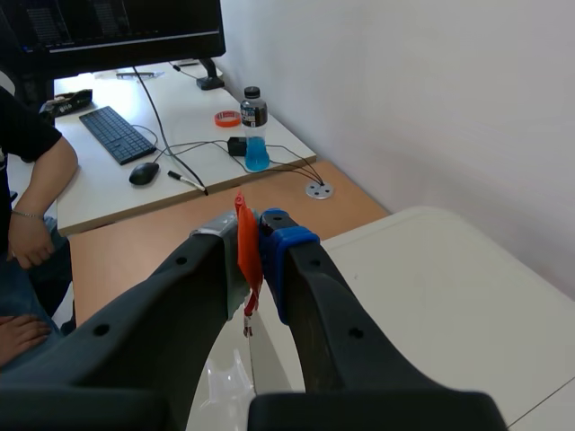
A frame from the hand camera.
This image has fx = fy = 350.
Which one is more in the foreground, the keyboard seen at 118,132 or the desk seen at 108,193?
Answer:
The desk
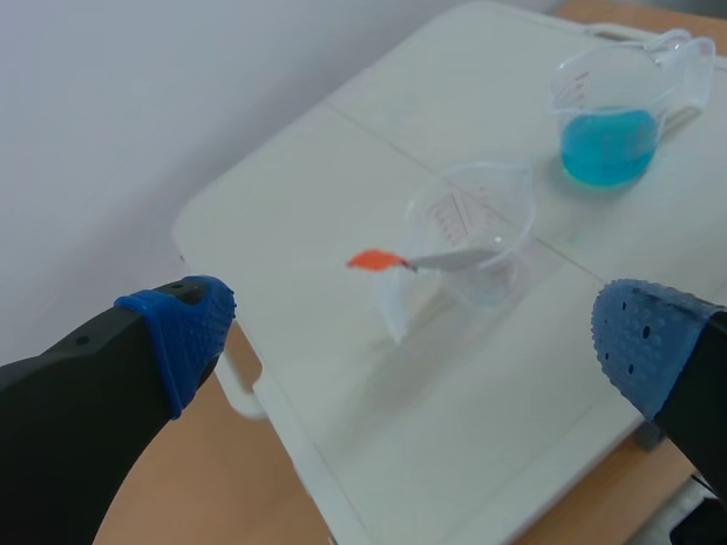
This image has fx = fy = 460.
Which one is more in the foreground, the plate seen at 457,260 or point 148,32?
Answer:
The plate seen at 457,260
